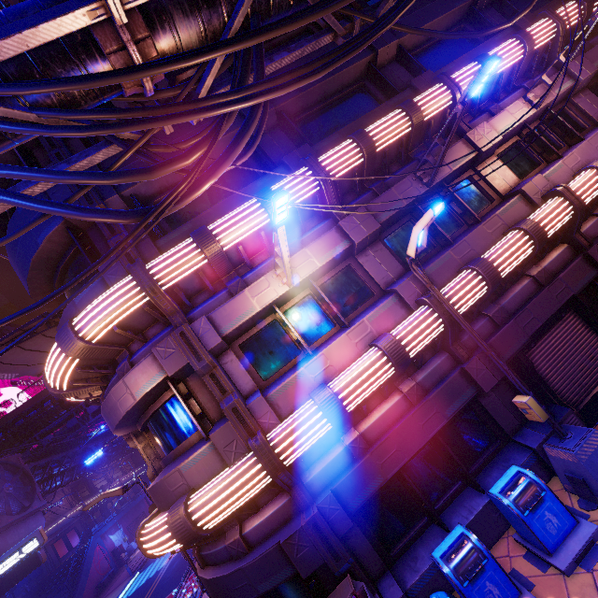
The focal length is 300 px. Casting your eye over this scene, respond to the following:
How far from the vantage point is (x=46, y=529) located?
122ft

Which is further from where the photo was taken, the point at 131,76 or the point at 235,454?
the point at 235,454

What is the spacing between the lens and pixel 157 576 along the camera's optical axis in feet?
70.7

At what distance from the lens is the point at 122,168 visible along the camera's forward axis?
7.99 metres

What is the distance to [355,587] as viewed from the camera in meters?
5.13

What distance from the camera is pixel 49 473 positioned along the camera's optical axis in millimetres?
25422

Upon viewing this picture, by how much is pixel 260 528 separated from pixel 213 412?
2637mm

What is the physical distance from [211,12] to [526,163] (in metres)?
10.2

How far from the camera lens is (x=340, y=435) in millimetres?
6977

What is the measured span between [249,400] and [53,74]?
21.6 ft

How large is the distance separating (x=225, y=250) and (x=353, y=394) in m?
4.47

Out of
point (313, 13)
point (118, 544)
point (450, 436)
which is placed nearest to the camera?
point (313, 13)

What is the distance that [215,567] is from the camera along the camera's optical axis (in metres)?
6.94

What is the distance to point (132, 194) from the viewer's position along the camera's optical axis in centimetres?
797

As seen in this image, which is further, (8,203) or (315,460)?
(315,460)

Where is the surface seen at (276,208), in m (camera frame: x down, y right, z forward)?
(-1.39, -0.35, 4.61)

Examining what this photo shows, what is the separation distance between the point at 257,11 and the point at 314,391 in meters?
7.39

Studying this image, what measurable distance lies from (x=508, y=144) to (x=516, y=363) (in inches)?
281

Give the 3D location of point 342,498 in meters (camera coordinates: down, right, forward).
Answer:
(4.22, 0.92, 6.32)

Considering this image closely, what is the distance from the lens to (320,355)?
7.07m

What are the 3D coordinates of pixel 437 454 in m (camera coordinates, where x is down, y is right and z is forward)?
(3.82, 3.41, 7.34)

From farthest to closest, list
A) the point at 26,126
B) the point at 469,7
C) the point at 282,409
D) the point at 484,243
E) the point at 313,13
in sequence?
the point at 469,7 > the point at 484,243 > the point at 282,409 > the point at 313,13 > the point at 26,126

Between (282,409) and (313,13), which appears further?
(282,409)
